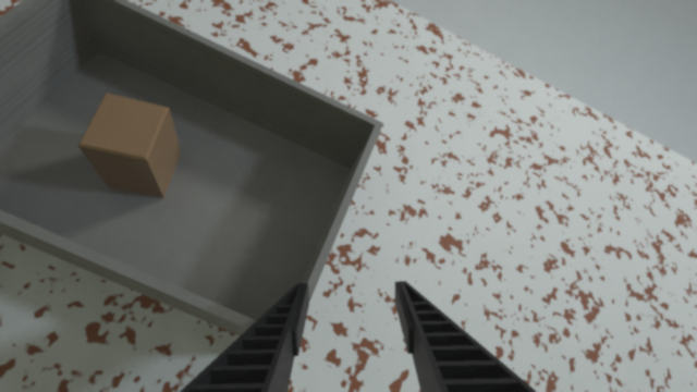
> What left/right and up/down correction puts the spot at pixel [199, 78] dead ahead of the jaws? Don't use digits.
four inches left, four inches up
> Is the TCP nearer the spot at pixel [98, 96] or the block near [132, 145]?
the block near [132, 145]
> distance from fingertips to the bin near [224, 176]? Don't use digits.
five inches
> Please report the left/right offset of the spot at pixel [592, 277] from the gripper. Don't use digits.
eight inches right
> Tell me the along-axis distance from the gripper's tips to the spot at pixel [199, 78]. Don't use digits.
four inches
